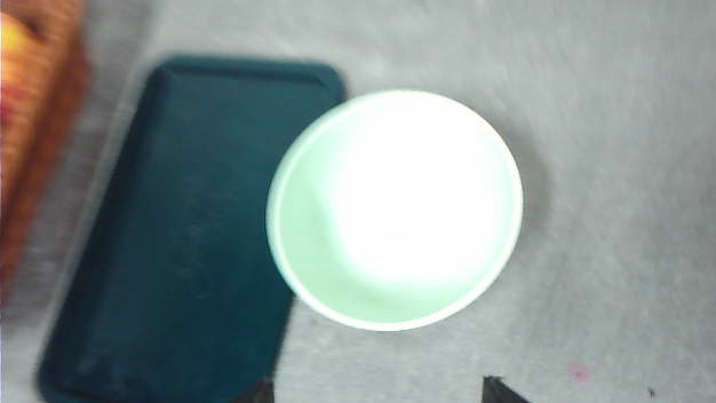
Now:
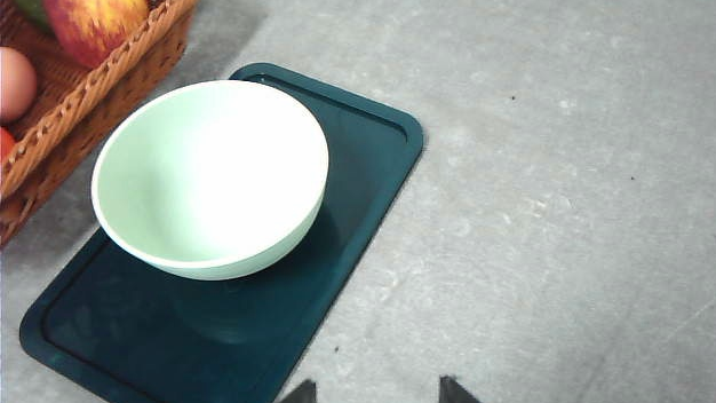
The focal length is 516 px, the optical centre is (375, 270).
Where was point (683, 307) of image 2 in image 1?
[639, 179]
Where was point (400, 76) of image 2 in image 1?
[305, 21]
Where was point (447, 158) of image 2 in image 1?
[372, 96]
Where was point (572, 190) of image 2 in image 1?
[504, 90]
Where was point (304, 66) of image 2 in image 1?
[209, 45]
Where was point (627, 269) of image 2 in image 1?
[575, 157]
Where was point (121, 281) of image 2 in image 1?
[107, 316]
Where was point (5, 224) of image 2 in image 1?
out of view
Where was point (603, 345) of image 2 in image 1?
[563, 243]
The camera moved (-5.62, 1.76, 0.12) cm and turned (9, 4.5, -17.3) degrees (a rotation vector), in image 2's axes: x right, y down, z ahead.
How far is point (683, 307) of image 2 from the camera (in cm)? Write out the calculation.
Same point in image 1: (639, 179)
Lens distortion: small
Corrected for the turn = (639, 179) rotated by (-9, -4.5, 17.3) degrees = (592, 335)
Shift in x = 592 − 683 = -91 px
Pixels from centre = 592 − 375 = 217 px
Depth = (focal length × move right − pixels from centre × move ahead) / shift = (516 × (-5.62) − 217 × 0.12) / (-91) = (-2899.92 − 26.04) / (-91) = -2925.96 / (-91) = 32.2 cm
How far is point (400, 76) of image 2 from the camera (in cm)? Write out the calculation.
Same point in image 1: (305, 21)
Lens distortion: small
Corrected for the turn = (305, 21) rotated by (-9, -4.5, 17.3) degrees = (331, 97)
Shift in x = 331 − 400 = -69 px
Pixels from centre = 331 − 375 = -44 px
Depth = (focal length × move right − pixels from centre × move ahead) / shift = (516 × (-5.62) − (-44) × 0.12) / (-69) = (-2899.92 − (-5.28)) / (-69) = -2894.64 / (-69) = 42.0 cm
